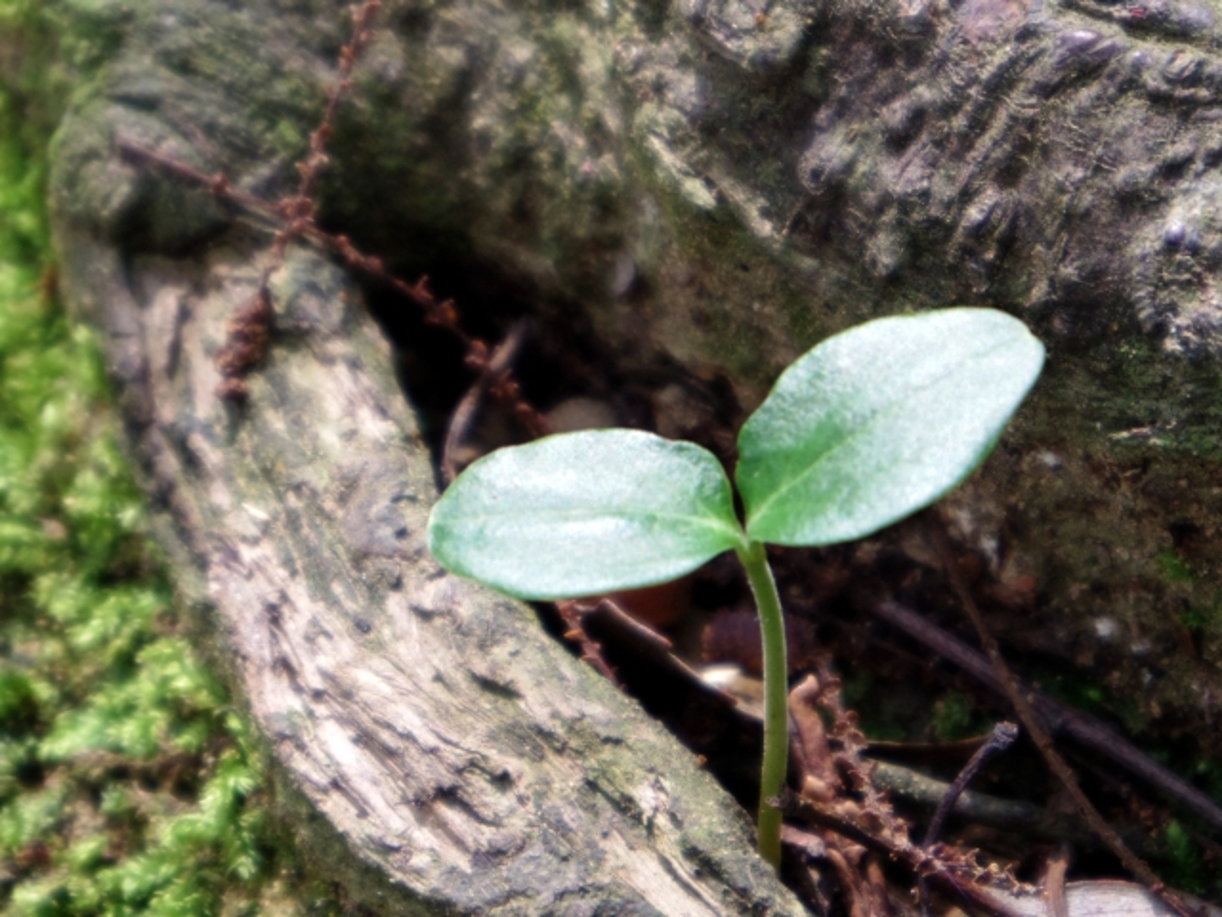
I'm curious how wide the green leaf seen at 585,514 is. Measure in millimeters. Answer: The green leaf seen at 585,514: about 10 millimetres.
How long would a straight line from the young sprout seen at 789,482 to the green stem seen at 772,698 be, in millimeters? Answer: About 18 millimetres, straight-line.
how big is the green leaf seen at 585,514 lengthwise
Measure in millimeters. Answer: My estimate is 19 millimetres.
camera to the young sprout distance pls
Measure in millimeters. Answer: Its depth is about 104 millimetres.
